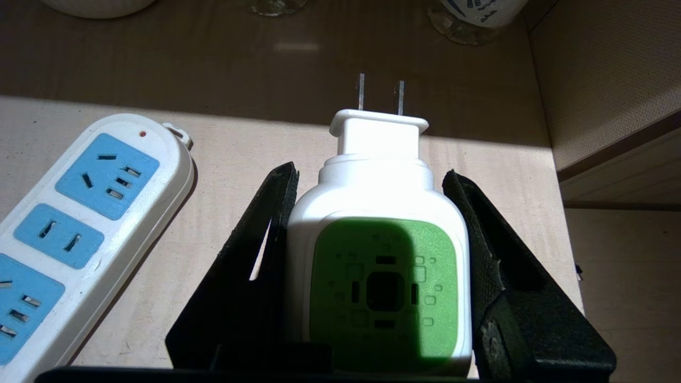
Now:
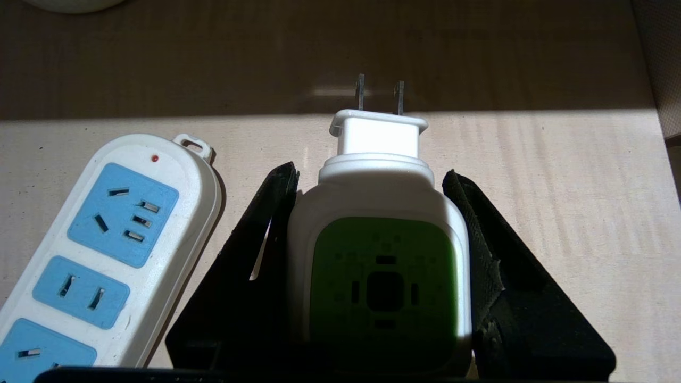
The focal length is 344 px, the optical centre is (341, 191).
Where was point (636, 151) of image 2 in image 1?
[535, 178]
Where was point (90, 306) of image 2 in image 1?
[66, 248]
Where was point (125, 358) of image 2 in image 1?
[89, 297]
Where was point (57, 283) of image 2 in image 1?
[38, 226]
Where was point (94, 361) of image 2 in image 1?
[61, 296]
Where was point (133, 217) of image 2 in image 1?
[116, 178]
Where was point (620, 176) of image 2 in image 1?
[522, 196]
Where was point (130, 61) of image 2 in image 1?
[129, 61]
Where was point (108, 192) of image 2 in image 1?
[98, 156]
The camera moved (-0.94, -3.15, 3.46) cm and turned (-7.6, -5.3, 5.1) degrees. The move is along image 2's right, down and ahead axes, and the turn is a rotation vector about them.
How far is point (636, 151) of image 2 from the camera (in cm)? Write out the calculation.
In image 1: (535, 178)
Lens distortion: small
Without the rotation = (535, 178) rotated by (7.6, 5.3, -5.1) degrees = (579, 109)
Parallax in x = 579 - 636 = -57 px
Pixels from centre = 579 - 341 = 238 px
Depth = (focal length * move right - pixels from centre * move ahead) / parallax = (344 * (-0.94) - 238 * 3.46) / (-57) = (-323.36 - 823.48) / (-57) = -1146.84 / (-57) = 20.1 cm
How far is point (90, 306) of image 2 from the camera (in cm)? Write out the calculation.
In image 1: (66, 248)
Lens distortion: small
Without the rotation = (66, 248) rotated by (7.6, 5.3, -5.1) degrees = (122, 221)
Parallax in y = 221 - 306 = -85 px
Pixels from centre = 221 - 191 = 30 px
Depth = (focal length * move down - pixels from centre * move ahead) / parallax = (344 * (-3.15) - 30 * 3.46) / (-85) = (-1083.6 - 103.8) / (-85) = -1187.4 / (-85) = 14.0 cm
